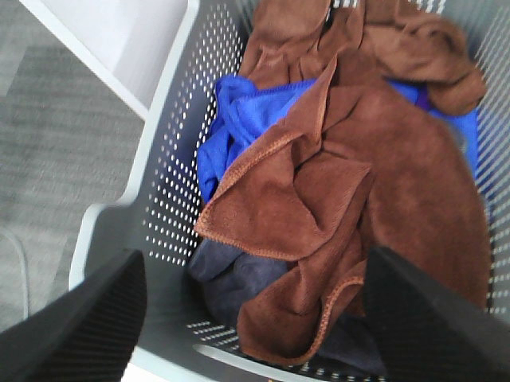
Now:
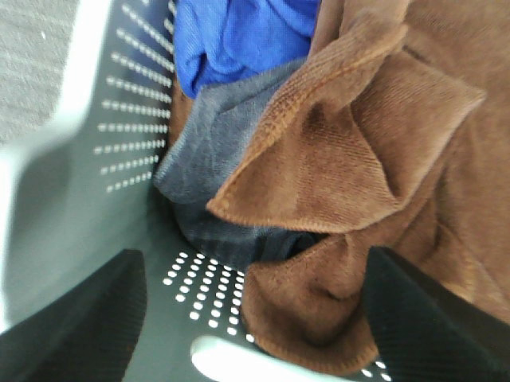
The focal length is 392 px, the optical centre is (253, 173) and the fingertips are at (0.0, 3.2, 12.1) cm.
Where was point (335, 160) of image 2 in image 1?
[281, 212]
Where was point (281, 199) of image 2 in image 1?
[244, 231]
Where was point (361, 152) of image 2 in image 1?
[296, 205]
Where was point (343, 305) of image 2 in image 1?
[304, 319]
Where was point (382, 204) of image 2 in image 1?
[314, 236]
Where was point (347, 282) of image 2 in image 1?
[304, 298]
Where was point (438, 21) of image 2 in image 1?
[350, 137]
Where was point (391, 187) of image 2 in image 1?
[319, 225]
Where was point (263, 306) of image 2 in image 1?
[250, 328]
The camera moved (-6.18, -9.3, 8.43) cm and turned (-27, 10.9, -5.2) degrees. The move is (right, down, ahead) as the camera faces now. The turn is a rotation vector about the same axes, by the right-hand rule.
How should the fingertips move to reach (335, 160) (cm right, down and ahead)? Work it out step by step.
In image 1: (281, 212)
Lens distortion: small
With the camera's turn undone = (281, 212) rotated by (27, -10.9, 5.2) degrees = (209, 18)
Shift in y = 18 - 160 = -142 px
Pixels from centre = 18 - 173 = -155 px
Depth = (focal length * move down - pixels from centre * move ahead) / shift = (392 * (-9.3) - (-155) * 8.43) / (-142) = (-3645.6 - (-1306.65)) / (-142) = -2338.95 / (-142) = 16.5 cm
Right of the camera = (x - centre x) * depth / focal length = (335 - 253) * 16.5 / 392 = 3.5 cm
Down from the camera = (y - centre y) * depth / focal length = (160 - 173) * 16.5 / 392 = -0.5 cm
Offset = (right, down, depth) - fingertips = (3.5, -0.5, 16.5) - (0.0, 3.2, 12.1) = (3.5, -3.7, 4.4) cm
Between the fingers? no
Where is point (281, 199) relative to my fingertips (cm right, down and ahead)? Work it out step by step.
In image 1: (244, 231)
Lens distortion: small
With the camera's turn undone = (244, 231) rotated by (27, -10.9, 5.2) degrees = (168, 35)
Shift in y = 35 - 199 = -164 px
Pixels from centre = 35 - 173 = -138 px
Depth = (focal length * move down - pixels from centre * move ahead) / shift = (392 * (-9.3) - (-138) * 8.43) / (-164) = (-3645.6 - (-1163.34)) / (-164) = -2482.26 / (-164) = 15.1 cm
Right of the camera = (x - centre x) * depth / focal length = (281 - 253) * 15.1 / 392 = 1.1 cm
Down from the camera = (y - centre y) * depth / focal length = (199 - 173) * 15.1 / 392 = 1.0 cm
Offset = (right, down, depth) - fingertips = (1.1, 1.0, 15.1) - (0.0, 3.2, 12.1) = (1.1, -2.2, 3.0) cm
Between the fingers? no
